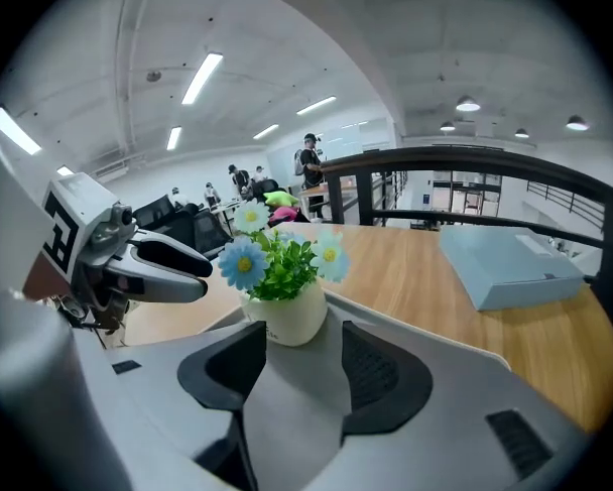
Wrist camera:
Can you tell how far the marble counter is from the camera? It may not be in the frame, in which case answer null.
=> null
